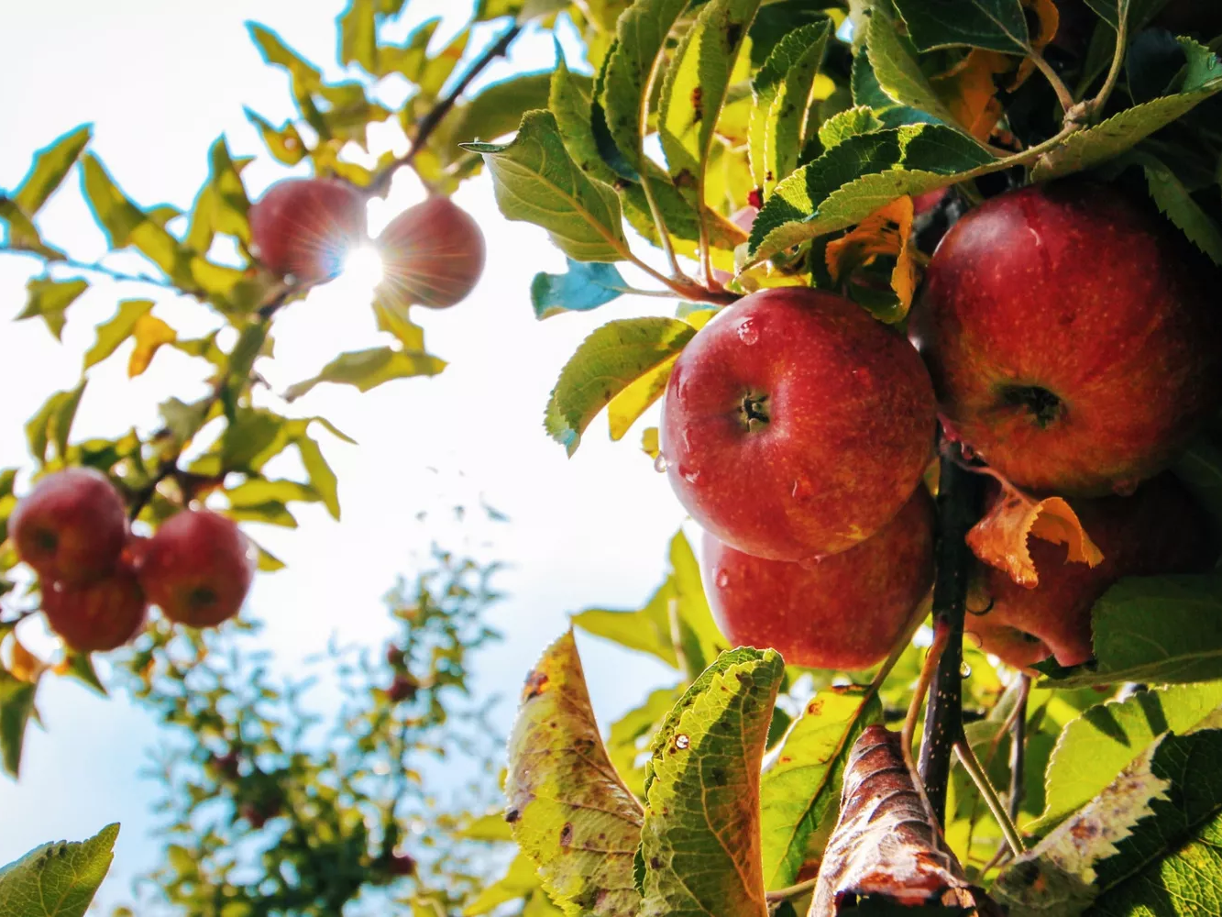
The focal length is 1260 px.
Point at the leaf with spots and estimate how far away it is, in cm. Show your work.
Position in the image: (809, 778)
Edges: (767, 886), (850, 687)
Apparent span = √((850 − 767)² + (886 − 687)²) = 216 px
Physical span ≈ 6.0 cm
Distance = focal length × physical span ÷ apparent span = 1260 × 6.0 ÷ 216 = 35.0 cm
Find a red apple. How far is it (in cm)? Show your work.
Position in the image: (1073, 338)
Edges: (963, 216), (1178, 450)
Apparent span = √((1178 − 963)² + (450 − 216)²) = 318 px
Physical span ≈ 7.6 cm
Distance = focal length × physical span ÷ apparent span = 1260 × 7.6 ÷ 318 = 30.1 cm
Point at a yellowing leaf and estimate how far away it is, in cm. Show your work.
Position in the image: (1027, 524)
Edges: (971, 530), (1089, 536)
Apparent span = √((1089 − 971)² + (536 − 530)²) = 118 px
Physical span ≈ 2.8 cm
Distance = focal length × physical span ÷ apparent span = 1260 × 2.8 ÷ 118 = 29.9 cm
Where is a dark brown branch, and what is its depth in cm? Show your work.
Position in the image: (947, 625)
Edges: (938, 817), (954, 447)
Apparent span = √((954 − 938)² + (817 − 447)²) = 370 px
Physical span ≈ 9.7 cm
Distance = focal length × physical span ÷ apparent span = 1260 × 9.7 ÷ 370 = 33.0 cm
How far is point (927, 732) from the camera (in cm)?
29.8
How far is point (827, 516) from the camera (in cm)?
30.8
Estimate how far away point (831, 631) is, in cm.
36.0
